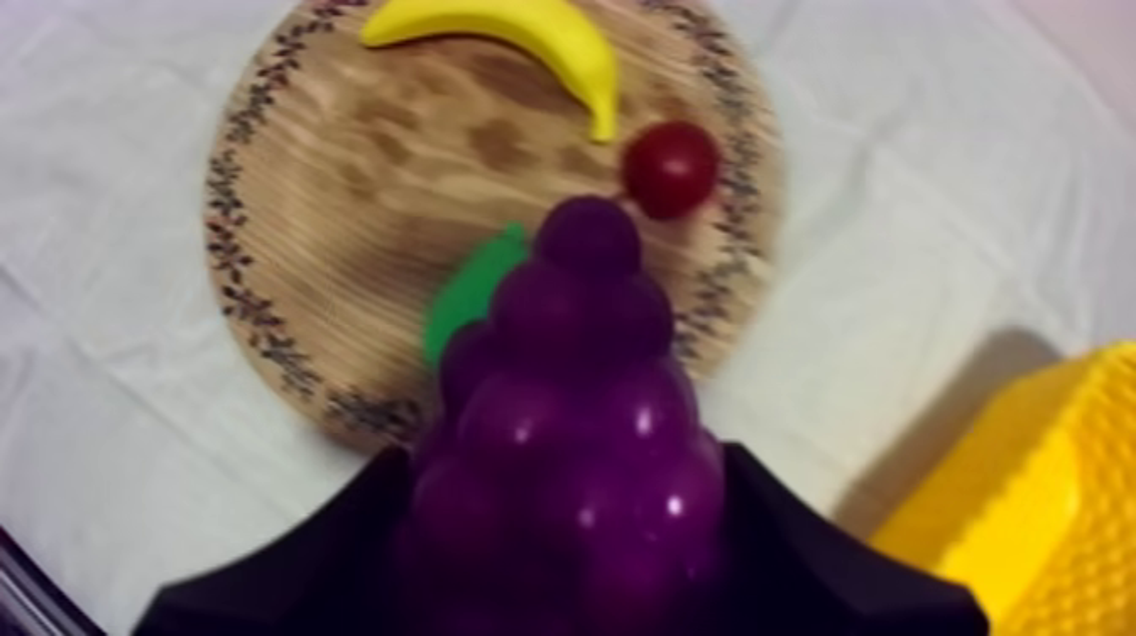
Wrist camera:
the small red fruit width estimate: 4.6 cm
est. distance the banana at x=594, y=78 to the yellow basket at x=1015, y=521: 35.2 cm
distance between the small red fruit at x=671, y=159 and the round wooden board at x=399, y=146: 13.7 cm
